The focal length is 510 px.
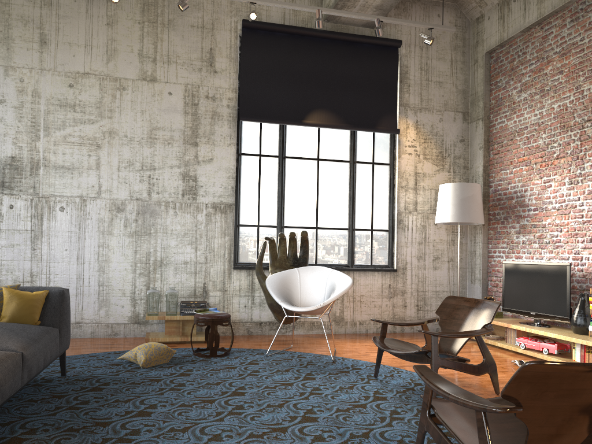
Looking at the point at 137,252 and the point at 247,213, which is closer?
the point at 137,252

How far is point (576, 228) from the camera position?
6166 millimetres

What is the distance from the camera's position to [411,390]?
450 cm

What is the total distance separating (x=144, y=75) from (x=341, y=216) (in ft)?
11.3

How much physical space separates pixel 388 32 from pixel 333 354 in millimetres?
5040

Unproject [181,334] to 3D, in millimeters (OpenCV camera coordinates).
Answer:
(-1488, 1244, 6645)

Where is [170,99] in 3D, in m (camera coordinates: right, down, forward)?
(-1.75, -1.93, 7.11)

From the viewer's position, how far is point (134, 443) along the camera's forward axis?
3118 mm

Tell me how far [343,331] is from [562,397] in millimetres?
5619

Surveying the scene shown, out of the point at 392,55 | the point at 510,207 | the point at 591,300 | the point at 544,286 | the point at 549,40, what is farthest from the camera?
the point at 392,55

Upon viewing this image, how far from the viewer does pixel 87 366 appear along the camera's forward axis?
5.12 meters

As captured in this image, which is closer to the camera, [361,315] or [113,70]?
[113,70]

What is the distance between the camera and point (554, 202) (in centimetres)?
657

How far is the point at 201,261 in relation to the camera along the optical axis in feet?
23.5

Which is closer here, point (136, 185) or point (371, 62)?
point (136, 185)

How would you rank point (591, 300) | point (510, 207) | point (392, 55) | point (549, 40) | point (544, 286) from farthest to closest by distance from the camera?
point (392, 55), point (510, 207), point (549, 40), point (544, 286), point (591, 300)

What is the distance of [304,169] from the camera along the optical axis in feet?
25.2

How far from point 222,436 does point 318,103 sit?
5.51 meters

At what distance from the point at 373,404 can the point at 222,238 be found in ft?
12.6

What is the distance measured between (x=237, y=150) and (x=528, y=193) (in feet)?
13.5

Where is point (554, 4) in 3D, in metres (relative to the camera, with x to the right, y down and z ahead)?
(3.28, -2.96, 6.50)

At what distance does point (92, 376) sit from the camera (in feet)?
15.5

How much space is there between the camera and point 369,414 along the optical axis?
380 centimetres
